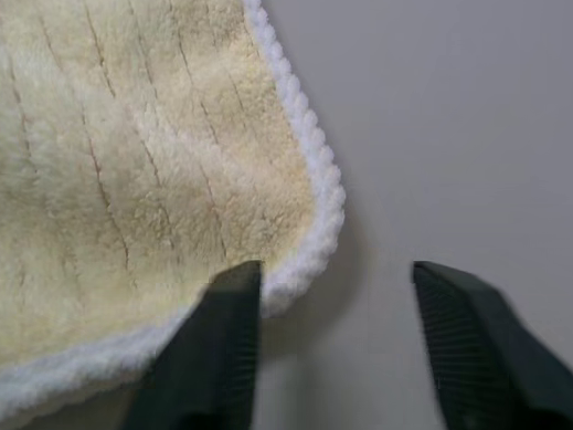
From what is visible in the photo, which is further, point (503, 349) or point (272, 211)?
point (272, 211)

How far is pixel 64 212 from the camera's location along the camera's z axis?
11.4 centimetres

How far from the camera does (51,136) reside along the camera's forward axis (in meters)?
0.118

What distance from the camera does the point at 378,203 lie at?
0.138 meters

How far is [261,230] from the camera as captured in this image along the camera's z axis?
121 mm

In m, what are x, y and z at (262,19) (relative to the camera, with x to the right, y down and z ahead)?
(-0.008, -0.068, 0.154)

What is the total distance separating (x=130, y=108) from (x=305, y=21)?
0.235 ft

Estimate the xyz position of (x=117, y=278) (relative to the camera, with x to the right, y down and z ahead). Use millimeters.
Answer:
(-44, 16, 113)

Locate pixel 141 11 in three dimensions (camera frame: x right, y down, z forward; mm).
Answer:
(-47, -66, 143)

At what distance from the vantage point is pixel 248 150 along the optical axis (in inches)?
5.21

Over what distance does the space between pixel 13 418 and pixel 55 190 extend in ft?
0.181

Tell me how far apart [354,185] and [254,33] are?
6.3 cm

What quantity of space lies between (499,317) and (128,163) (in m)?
0.098

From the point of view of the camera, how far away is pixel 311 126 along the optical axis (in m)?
0.138

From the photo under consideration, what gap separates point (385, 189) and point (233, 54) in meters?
0.067

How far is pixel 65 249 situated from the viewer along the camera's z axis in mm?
113

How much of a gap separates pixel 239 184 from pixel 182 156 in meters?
0.018

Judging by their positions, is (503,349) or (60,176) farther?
(60,176)

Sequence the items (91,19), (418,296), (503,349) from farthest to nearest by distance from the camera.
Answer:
1. (91,19)
2. (418,296)
3. (503,349)

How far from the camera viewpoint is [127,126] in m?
0.126

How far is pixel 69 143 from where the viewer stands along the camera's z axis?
11.8cm

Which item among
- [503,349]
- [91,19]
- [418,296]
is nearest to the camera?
[503,349]

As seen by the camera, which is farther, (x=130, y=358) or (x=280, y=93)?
(x=280, y=93)
